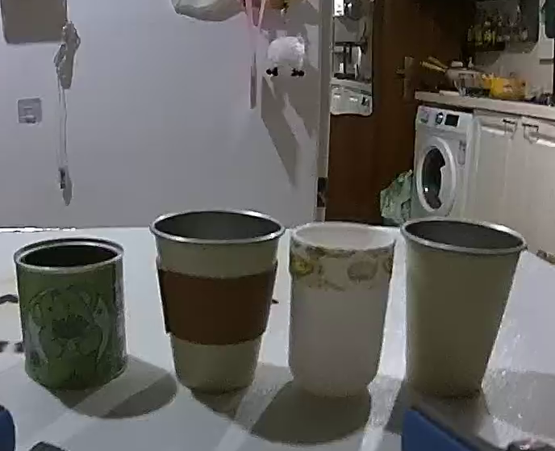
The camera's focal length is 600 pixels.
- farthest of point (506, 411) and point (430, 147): point (430, 147)
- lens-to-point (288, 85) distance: 1.33 meters
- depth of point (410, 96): 3.49 meters
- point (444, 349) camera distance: 0.36 meters
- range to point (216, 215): 0.40 meters
